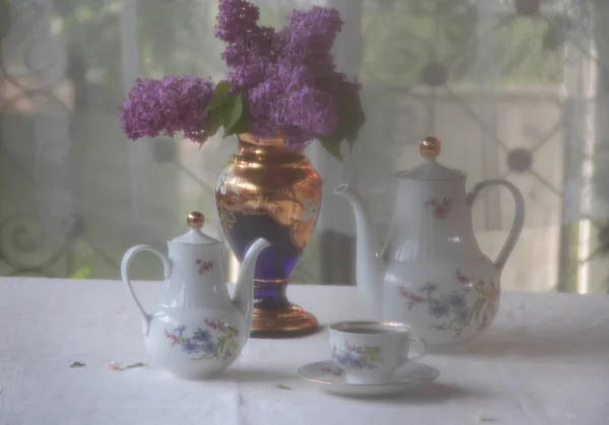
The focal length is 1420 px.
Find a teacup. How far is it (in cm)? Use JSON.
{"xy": [371, 349], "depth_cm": 144.5}
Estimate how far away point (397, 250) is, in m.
1.640
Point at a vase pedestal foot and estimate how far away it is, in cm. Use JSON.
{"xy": [282, 323], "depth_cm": 172.9}
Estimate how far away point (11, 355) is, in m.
1.610
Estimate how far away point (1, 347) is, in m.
1.650
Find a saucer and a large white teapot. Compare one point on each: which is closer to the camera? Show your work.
Saucer: pixel (342, 387), depth ≈ 142.7 cm
Large white teapot: pixel (430, 255), depth ≈ 162.0 cm
Compare the depths: 142.7 < 162.0
Answer: saucer
